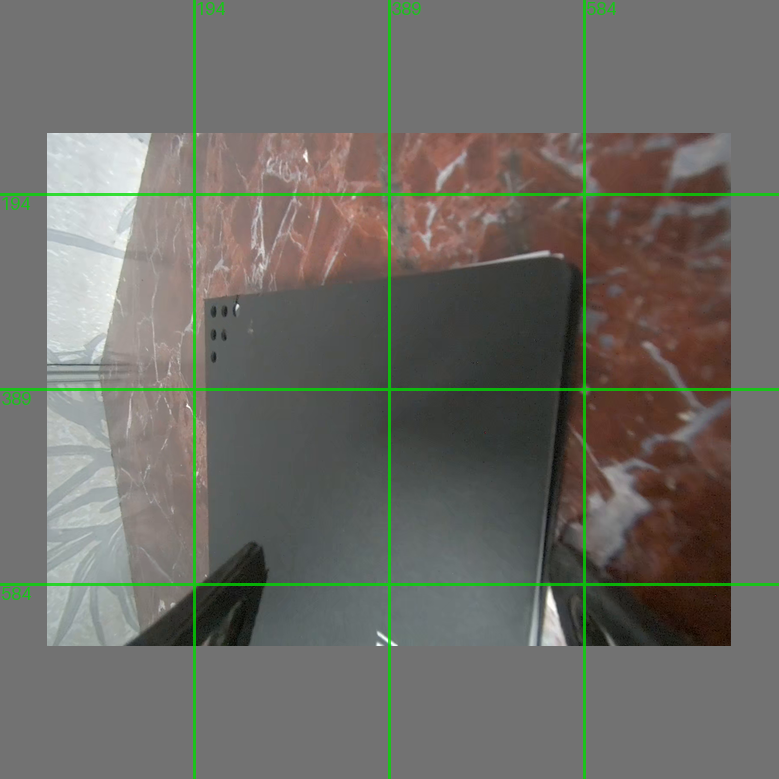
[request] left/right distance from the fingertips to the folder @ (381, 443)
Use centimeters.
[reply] Left 0.8 cm
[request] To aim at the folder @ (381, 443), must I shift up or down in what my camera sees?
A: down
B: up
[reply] B
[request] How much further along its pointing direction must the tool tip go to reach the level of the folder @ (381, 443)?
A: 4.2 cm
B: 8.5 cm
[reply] A
